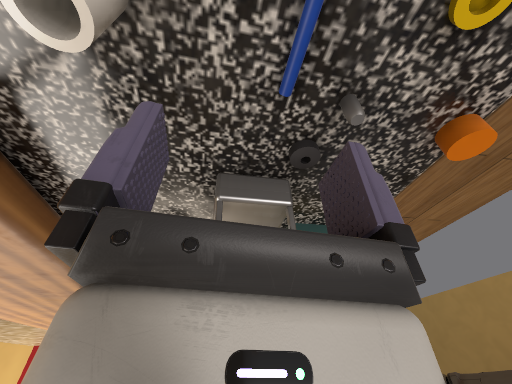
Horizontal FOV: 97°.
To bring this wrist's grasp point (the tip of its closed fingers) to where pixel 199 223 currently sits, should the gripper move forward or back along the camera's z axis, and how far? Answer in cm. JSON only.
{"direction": "back", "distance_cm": 6.3}

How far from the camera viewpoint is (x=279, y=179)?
309 mm

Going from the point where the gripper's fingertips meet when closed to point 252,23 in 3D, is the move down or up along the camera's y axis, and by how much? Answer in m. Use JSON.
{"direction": "up", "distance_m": 0.102}

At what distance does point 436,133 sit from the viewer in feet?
0.855

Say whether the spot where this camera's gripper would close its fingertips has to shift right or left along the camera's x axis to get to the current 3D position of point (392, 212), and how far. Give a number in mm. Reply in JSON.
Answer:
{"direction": "right", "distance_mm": 58}

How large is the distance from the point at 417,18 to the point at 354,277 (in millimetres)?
209

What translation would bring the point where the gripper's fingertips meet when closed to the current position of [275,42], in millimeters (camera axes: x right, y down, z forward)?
(17, -95, 51)

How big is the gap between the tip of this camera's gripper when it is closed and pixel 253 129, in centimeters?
12.6

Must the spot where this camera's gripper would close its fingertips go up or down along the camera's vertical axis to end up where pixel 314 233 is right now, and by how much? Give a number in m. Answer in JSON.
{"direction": "down", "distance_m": 0.037}

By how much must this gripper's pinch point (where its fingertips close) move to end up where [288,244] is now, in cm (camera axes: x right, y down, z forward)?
(1.1, 3.9, -6.1)

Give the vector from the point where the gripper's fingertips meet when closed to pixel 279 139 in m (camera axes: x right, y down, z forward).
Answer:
(0.028, -0.036, 0.130)

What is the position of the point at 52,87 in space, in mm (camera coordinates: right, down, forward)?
(-181, -93, 202)

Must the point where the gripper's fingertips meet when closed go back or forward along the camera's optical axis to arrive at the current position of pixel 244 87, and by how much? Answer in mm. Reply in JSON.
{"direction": "forward", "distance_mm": 80}

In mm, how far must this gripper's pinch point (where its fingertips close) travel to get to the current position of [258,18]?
111

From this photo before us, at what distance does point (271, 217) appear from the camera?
0.309m

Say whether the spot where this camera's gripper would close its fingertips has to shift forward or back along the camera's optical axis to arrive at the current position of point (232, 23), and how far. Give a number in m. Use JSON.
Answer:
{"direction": "forward", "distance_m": 0.040}

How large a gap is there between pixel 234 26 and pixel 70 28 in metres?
0.104

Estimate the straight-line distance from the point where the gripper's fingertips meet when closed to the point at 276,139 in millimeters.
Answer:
137

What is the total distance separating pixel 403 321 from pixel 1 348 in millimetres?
5800

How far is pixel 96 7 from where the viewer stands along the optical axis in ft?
0.388
